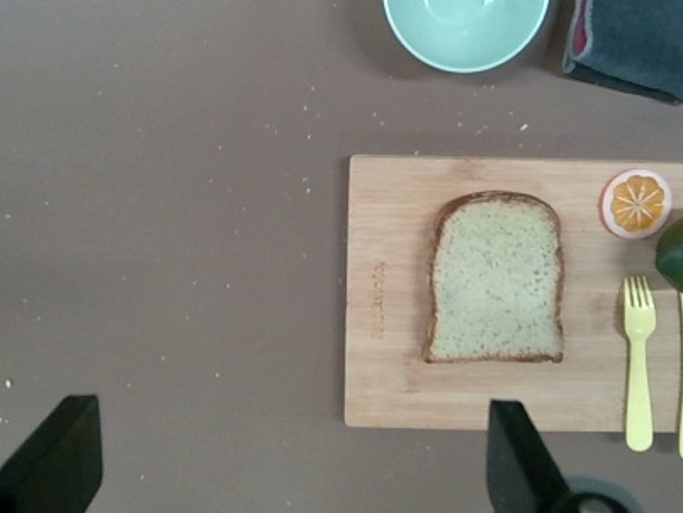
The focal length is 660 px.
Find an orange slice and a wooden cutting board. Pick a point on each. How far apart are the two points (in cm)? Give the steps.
Orange slice: at (636, 199), depth ≈ 52.8 cm
Wooden cutting board: at (398, 194), depth ≈ 53.6 cm
Offset across the image ≈ 19.2 cm
Depth offset = 53.6 - 52.8 = 0.8 cm
Straight-line distance = √(offset across the image² + depth offset²) = √(19.2² + 0.8²) = 19.2 cm
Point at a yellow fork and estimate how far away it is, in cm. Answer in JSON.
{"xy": [639, 316], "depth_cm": 53.9}
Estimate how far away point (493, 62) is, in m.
0.477
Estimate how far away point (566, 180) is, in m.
0.532
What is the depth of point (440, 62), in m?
0.489
